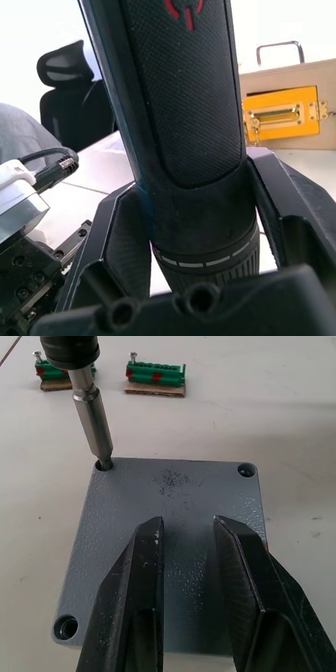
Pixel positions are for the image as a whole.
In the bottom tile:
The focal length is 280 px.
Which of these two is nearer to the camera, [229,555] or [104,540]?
[229,555]

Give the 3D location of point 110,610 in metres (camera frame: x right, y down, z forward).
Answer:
(-0.013, 0.024, 0.061)

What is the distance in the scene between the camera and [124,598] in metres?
0.062

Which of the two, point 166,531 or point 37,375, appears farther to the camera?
point 37,375

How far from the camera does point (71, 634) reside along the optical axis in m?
0.089

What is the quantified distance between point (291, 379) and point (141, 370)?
12.8 centimetres

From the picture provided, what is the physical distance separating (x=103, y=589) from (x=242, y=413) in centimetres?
18.6

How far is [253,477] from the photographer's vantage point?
0.114 meters

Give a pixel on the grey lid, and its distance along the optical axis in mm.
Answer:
[176,493], 113 mm

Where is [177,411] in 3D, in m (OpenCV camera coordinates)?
(0.007, -0.071, 0.212)

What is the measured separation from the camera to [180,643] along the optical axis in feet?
0.266

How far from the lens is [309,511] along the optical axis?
16.8 centimetres

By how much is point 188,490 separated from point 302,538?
0.086m

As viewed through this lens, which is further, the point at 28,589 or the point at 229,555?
the point at 28,589

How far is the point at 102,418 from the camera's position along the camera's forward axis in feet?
0.311

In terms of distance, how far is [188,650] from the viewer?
3.17 inches

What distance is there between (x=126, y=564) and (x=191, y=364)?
22.3 centimetres

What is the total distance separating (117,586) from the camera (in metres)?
0.067
